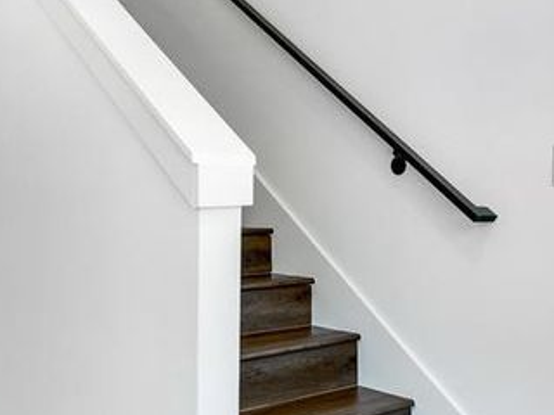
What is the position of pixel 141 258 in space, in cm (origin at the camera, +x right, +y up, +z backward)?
(-33, -12, -190)

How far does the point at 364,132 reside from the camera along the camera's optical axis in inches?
108

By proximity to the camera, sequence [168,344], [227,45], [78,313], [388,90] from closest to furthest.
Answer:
[168,344] → [78,313] → [388,90] → [227,45]

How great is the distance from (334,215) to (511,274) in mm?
738

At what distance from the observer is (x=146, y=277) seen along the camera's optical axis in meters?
1.88

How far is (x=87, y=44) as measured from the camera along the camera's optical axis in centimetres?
213

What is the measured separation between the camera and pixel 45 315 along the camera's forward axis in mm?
2348

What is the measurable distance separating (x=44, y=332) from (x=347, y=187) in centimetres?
113

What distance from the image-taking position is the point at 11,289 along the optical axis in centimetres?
258

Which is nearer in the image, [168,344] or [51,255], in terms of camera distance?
[168,344]

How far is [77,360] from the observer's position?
7.18 ft

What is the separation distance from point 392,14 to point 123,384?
1457 mm

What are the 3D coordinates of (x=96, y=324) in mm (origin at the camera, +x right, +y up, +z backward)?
(-479, -308, -2092)

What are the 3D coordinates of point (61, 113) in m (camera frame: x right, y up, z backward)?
(-0.62, 0.27, -2.28)

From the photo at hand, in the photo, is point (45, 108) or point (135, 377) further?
point (45, 108)

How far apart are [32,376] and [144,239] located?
0.83 meters

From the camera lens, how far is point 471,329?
7.90ft

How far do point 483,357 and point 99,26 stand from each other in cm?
145

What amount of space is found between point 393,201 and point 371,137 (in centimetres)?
24

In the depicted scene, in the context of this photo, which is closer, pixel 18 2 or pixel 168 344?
pixel 168 344

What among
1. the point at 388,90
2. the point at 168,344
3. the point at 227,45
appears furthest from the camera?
the point at 227,45

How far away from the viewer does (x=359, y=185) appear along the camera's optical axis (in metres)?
2.76

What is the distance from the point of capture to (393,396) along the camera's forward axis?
2600mm
